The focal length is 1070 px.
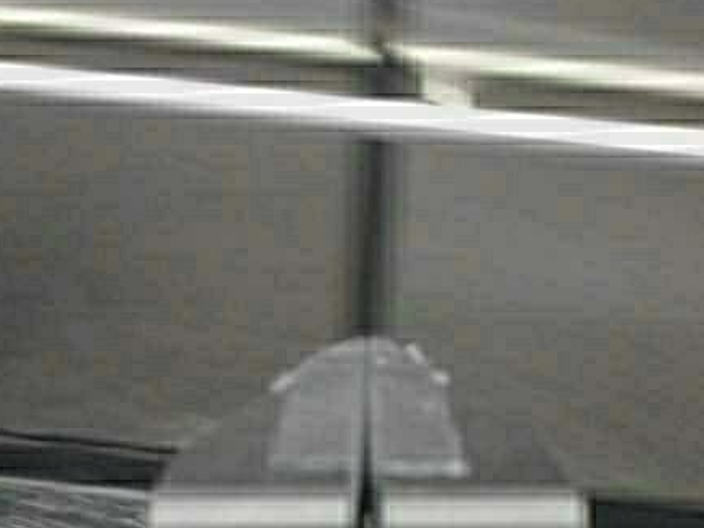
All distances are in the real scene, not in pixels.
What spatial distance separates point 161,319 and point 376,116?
1.258 ft

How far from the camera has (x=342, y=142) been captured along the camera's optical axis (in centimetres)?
94.5

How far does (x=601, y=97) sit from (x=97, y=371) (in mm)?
606

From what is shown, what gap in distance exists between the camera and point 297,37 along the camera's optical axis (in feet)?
2.882

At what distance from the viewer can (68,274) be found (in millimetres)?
1076

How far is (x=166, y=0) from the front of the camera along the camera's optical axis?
87.9 cm

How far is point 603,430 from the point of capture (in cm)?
114.9

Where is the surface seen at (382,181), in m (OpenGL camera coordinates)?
(0.028, 0.075, -0.973)

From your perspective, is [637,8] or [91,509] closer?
[637,8]

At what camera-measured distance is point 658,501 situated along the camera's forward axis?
1198 millimetres

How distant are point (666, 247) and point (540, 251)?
0.115 m

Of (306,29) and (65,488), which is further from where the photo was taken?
(65,488)

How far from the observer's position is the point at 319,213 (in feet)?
3.290

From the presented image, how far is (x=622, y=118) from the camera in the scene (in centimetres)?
90.3

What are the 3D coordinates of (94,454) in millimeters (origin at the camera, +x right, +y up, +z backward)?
(-292, -217, -1212)

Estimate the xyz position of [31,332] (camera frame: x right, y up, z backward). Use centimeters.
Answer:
(-33.5, -7.2, -112.9)

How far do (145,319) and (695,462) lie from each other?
2.022ft

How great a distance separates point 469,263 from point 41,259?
1.378ft

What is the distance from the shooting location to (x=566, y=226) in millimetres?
987

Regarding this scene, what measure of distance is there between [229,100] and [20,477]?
0.614m
